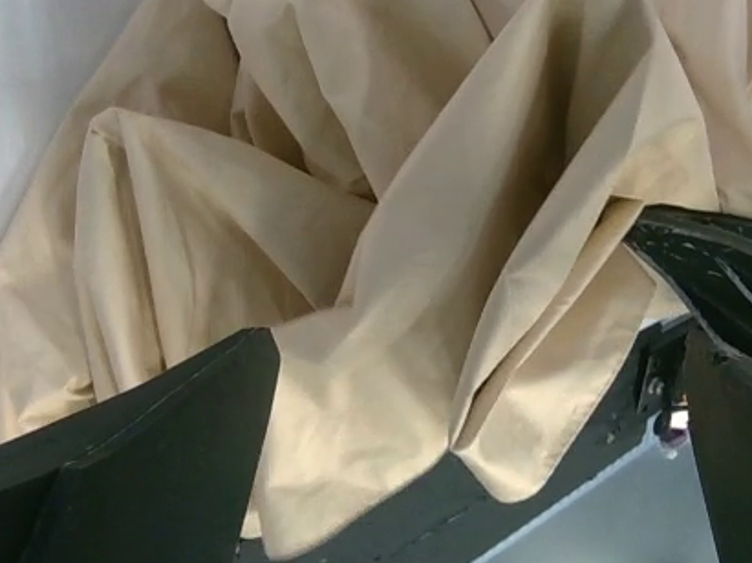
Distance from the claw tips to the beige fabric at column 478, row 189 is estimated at 4 cm.
